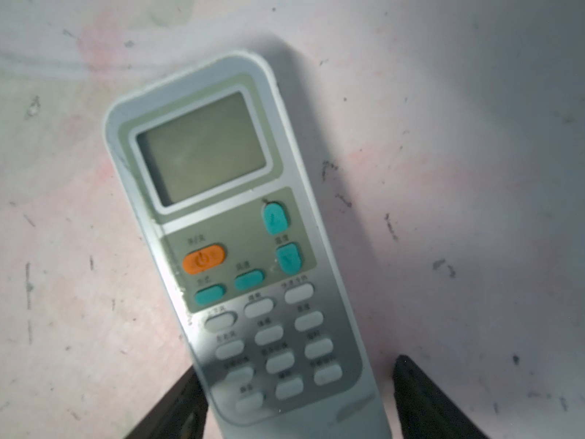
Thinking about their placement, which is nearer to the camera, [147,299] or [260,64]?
[260,64]

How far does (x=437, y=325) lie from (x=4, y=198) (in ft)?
0.560

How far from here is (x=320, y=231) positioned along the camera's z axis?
0.079 meters

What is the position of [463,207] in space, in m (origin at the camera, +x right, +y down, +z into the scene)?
(0.063, -0.004, 0.090)

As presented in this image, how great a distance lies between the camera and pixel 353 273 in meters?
0.093

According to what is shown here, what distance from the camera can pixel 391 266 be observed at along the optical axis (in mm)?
93

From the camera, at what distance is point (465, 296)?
0.092 meters

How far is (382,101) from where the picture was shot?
0.089 meters

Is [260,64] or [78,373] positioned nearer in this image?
[260,64]

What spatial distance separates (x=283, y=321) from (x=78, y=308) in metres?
0.083

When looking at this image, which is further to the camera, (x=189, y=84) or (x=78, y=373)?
(x=78, y=373)

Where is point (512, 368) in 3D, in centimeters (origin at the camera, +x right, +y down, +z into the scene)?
(8.7, 5.5, 9.3)

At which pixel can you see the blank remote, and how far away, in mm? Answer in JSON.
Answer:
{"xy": [230, 235], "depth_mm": 80}

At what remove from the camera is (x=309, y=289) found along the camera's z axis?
7.9cm

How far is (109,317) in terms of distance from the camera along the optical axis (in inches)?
3.84

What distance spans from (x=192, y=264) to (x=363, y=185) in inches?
2.54

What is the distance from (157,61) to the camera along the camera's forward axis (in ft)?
0.301

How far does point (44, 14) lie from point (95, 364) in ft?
0.401
